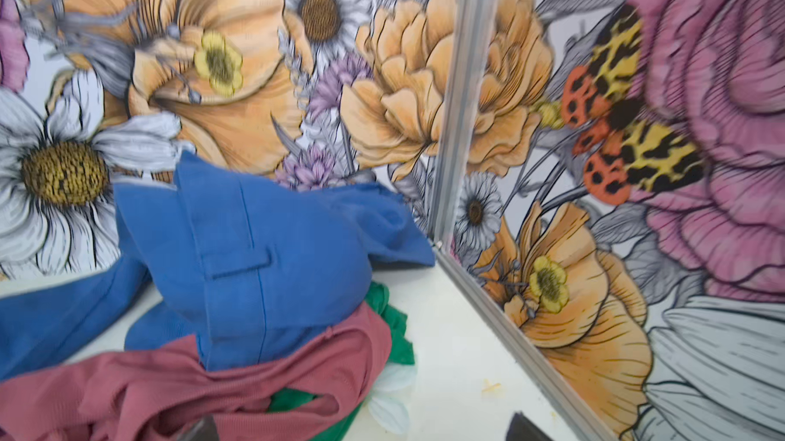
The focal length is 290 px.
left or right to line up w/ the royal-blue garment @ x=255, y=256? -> left
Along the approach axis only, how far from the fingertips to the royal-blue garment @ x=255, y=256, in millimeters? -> 134 mm
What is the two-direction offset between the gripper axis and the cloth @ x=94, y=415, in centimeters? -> 18 cm left; 9 cm down
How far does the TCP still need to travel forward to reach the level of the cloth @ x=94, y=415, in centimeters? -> 8 cm
